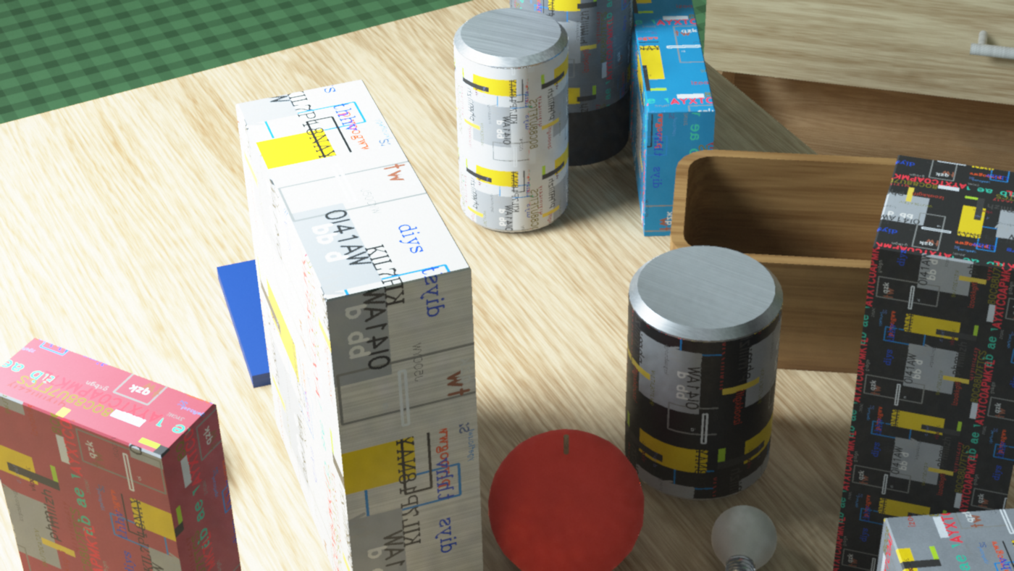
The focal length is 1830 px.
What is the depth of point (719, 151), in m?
1.043
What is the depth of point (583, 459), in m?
0.845
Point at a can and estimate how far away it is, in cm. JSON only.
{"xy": [701, 371], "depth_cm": 86.3}
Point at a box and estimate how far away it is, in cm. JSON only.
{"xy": [364, 333], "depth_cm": 74.6}
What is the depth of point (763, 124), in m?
1.199
